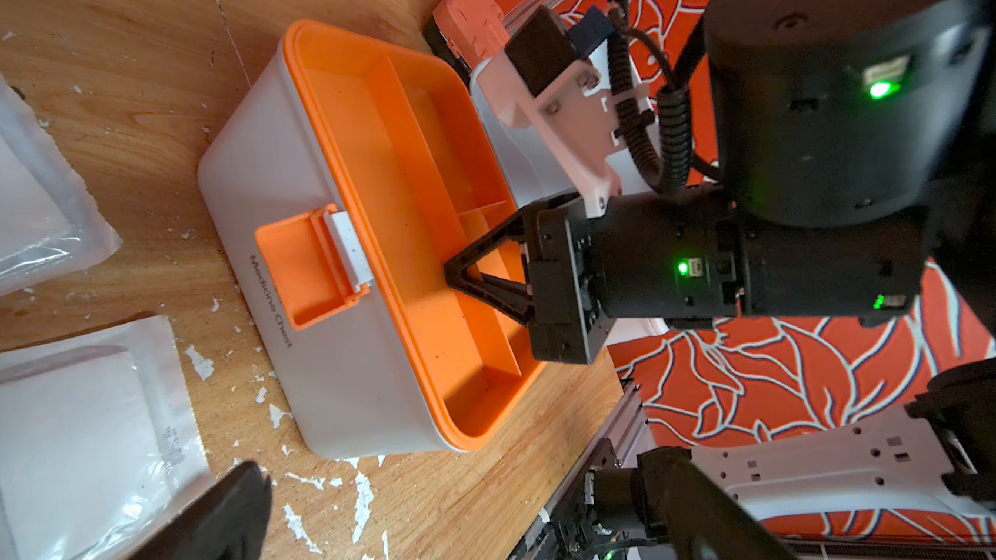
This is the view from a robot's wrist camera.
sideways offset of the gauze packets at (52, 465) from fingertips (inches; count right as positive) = -7
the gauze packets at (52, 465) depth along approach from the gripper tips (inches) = 2
